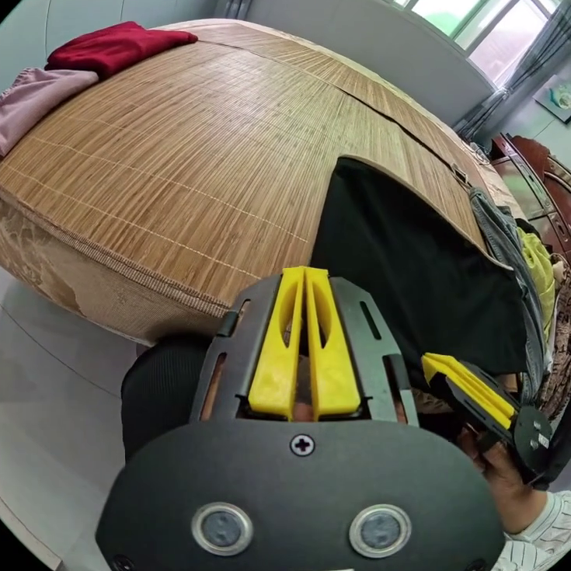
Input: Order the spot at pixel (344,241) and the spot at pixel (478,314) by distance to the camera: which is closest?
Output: The spot at pixel (344,241)
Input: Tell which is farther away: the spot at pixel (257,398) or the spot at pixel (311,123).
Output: The spot at pixel (311,123)
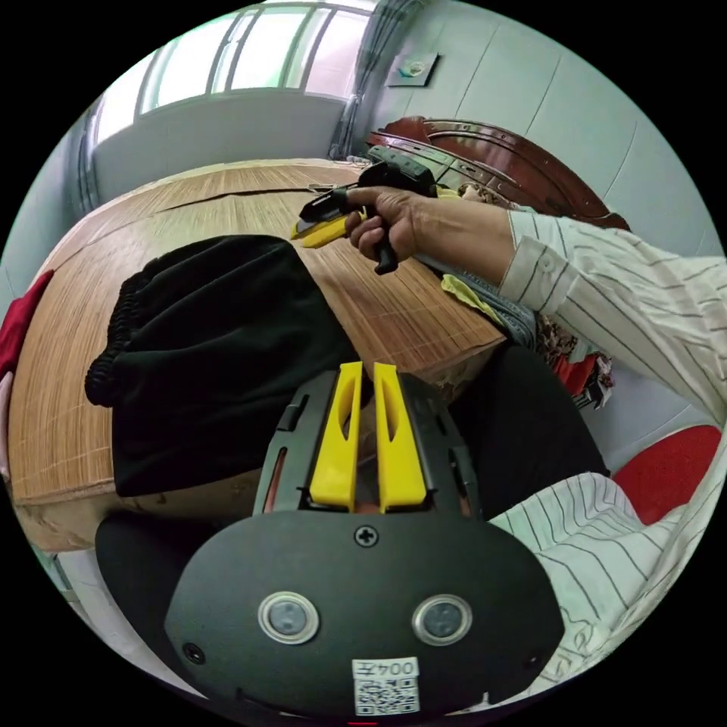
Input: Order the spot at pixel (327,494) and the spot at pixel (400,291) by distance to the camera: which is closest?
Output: The spot at pixel (327,494)
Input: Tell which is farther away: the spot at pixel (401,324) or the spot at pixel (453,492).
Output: The spot at pixel (401,324)
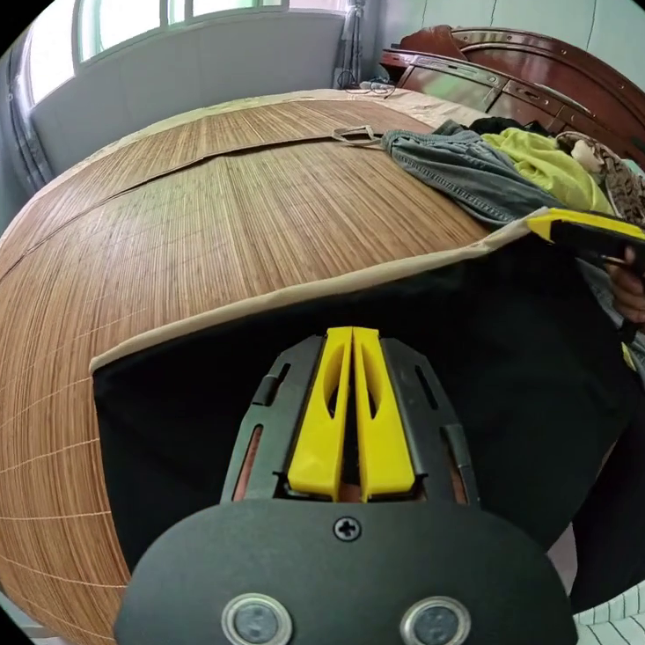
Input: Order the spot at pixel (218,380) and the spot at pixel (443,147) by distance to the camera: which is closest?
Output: The spot at pixel (218,380)
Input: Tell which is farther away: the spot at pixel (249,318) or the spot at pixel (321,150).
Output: The spot at pixel (321,150)
